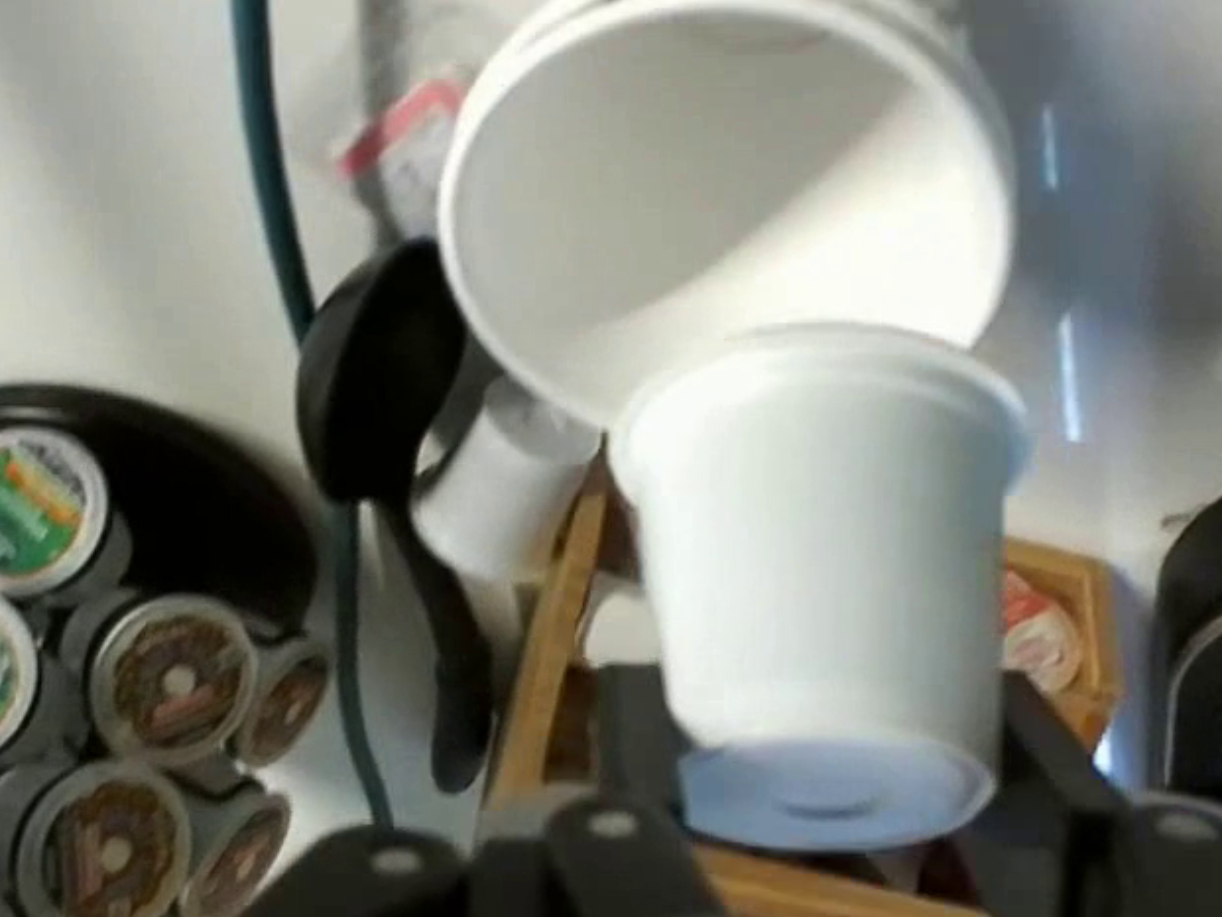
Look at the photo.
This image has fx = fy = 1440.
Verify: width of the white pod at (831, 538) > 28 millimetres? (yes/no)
yes

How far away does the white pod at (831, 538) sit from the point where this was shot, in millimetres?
It's roughly 153 millimetres from the lens.

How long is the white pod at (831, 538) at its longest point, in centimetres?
My estimate is 5.9 centimetres.

